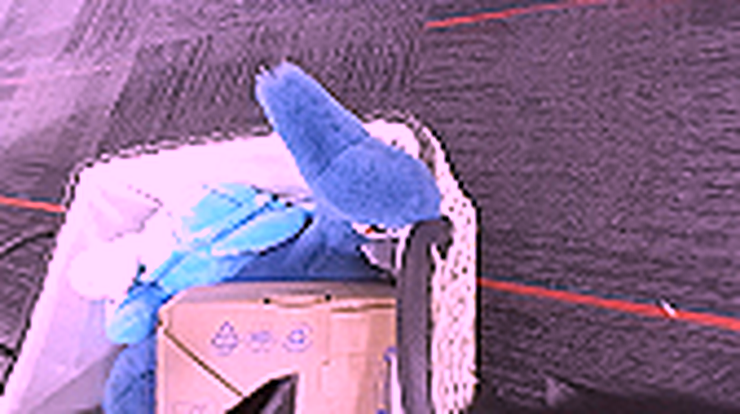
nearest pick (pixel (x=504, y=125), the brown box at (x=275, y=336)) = The brown box at (x=275, y=336)
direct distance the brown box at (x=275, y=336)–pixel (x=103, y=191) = 302 millimeters
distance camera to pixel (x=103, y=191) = 416 millimeters
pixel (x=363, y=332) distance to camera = 250 millimeters
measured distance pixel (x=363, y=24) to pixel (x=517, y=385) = 501 millimeters
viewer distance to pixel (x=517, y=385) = 332 millimeters
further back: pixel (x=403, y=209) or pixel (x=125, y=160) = Pixel (x=125, y=160)
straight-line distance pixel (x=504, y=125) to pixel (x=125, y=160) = 398 millimeters
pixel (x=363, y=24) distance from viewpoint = 563 millimeters
